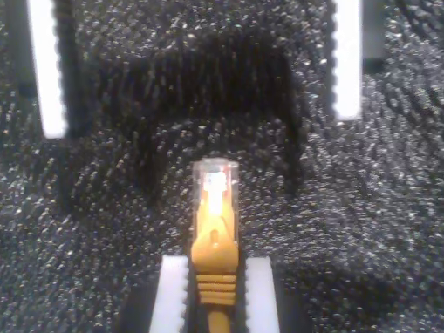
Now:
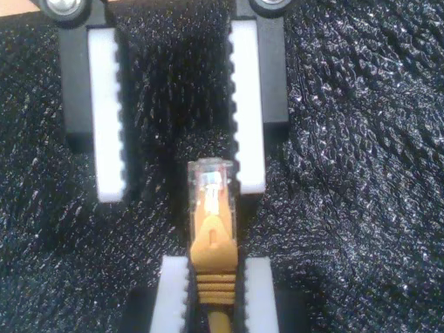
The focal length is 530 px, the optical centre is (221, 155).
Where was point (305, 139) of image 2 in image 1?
[314, 102]
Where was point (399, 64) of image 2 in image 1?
[407, 26]
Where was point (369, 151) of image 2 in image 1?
[376, 112]
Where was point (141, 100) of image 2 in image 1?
[151, 68]
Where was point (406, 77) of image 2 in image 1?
[413, 38]
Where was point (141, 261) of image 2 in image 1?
[155, 222]
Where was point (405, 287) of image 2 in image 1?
[413, 242]
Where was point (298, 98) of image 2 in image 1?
[306, 63]
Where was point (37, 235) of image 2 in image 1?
[53, 200]
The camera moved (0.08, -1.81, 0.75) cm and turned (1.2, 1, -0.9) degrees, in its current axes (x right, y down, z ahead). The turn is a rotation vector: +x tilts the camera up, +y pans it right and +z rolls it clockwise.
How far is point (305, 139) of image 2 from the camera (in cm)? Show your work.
Match in image 1: (314, 102)
Lens distortion: small
Without the rotation = (314, 102) rotated by (-1.2, -1, 0.9) degrees = (305, 115)
Shift in y = 115 - 139 = -24 px
Pixels from centre = 115 - 155 = -40 px
Depth = (focal length * move down - pixels from centre * move ahead) / shift = (530 * (-1.81) - (-40) * 0.75) / (-24) = (-959.3 - (-30)) / (-24) = -929.3 / (-24) = 38.7 cm
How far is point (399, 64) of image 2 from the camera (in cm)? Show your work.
Match in image 1: (407, 26)
Lens distortion: small
Without the rotation = (407, 26) rotated by (-1.2, -1, 0.9) degrees = (398, 41)
Shift in y = 41 - 64 = -23 px
Pixels from centre = 41 - 155 = -114 px
Depth = (focal length * move down - pixels from centre * move ahead) / shift = (530 * (-1.81) - (-114) * 0.75) / (-23) = (-959.3 - (-85.5)) / (-23) = -873.8 / (-23) = 38.0 cm
